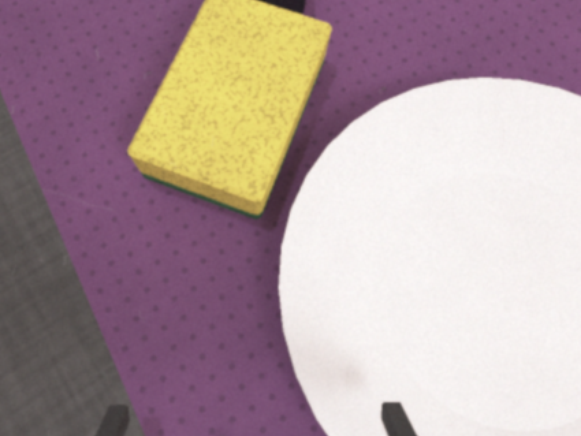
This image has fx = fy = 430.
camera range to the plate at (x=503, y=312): 18 centimeters
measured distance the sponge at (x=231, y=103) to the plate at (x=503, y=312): 14 centimeters
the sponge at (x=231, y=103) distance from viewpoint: 17 centimeters
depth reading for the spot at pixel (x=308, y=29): 19 centimeters
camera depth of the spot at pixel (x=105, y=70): 20 centimeters
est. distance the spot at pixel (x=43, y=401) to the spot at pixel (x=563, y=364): 20 centimeters
